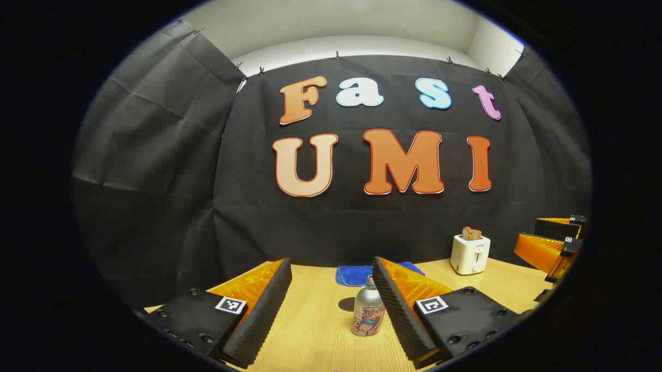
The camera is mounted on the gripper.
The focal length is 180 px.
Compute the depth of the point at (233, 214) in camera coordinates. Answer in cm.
~72.5 centimetres
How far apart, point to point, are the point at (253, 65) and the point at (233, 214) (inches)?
~53.7 inches
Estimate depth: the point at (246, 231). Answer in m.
~0.742 metres
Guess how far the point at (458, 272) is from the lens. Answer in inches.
~18.7 inches
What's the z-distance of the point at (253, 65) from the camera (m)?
~1.017 metres
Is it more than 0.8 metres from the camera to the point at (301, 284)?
No
